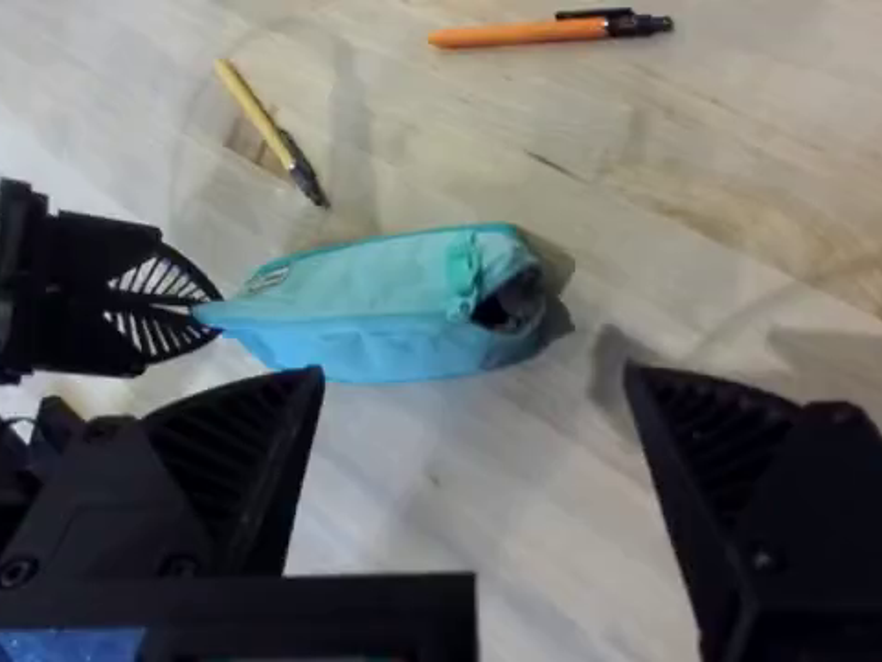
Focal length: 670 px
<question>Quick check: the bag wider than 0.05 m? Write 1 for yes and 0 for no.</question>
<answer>1</answer>
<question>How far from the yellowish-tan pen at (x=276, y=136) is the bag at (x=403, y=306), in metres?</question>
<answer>0.210</answer>
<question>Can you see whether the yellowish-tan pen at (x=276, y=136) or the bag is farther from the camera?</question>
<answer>yellowish-tan pen</answer>
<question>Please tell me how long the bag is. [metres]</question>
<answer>0.187</answer>
